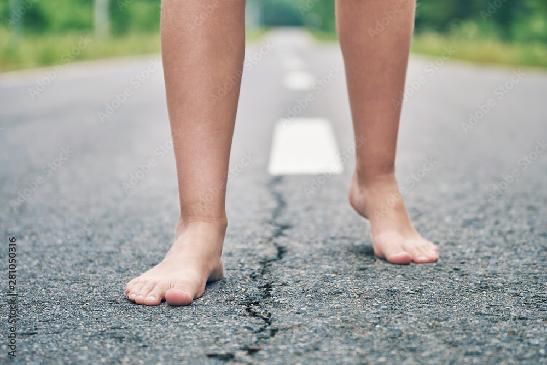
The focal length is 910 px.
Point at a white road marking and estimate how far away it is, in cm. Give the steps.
Location: (304, 148)
Endpoints: (271, 149), (337, 147)
Size in the image = sqrt((337 - 271)**2 + (149 - 147)**2) = 66 px
Physical size ~ 15.0 cm
Distance = focal length * physical size / size in the image = 910 * 15.0 / 66 = 206.8 cm
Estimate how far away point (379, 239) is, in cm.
118.1
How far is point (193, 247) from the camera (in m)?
1.07
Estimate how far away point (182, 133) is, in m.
1.08
